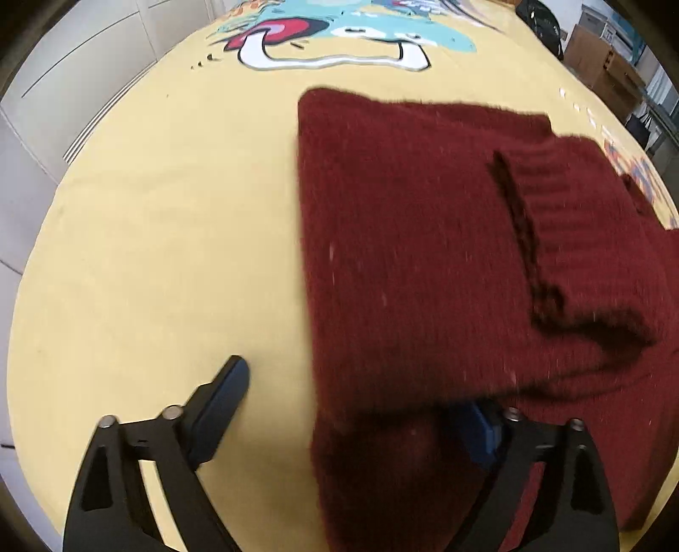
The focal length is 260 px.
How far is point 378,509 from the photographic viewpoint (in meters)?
0.080

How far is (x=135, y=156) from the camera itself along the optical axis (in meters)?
0.180

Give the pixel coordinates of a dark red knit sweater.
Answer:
[424,254]

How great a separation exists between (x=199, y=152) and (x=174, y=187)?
0.037m

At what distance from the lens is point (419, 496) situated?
0.080 m

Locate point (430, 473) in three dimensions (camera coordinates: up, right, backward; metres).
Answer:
(-0.076, 0.036, -0.084)

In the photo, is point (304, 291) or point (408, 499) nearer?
point (408, 499)

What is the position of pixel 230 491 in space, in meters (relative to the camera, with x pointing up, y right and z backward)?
(-0.105, -0.058, -0.096)

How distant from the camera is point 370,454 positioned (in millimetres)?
89

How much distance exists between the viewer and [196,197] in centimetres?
15.3

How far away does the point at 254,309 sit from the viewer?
12.9cm

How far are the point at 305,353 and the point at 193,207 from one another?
0.401ft

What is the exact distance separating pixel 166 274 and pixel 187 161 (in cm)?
9.8

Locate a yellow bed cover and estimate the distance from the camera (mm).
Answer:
[147,233], 147 mm

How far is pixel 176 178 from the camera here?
0.161 metres

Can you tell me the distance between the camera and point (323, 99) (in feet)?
0.369

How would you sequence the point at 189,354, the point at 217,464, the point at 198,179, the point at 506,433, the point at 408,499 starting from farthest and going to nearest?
1. the point at 198,179
2. the point at 189,354
3. the point at 217,464
4. the point at 408,499
5. the point at 506,433

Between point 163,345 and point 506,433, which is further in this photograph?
point 163,345

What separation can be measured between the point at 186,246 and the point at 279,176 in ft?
0.243
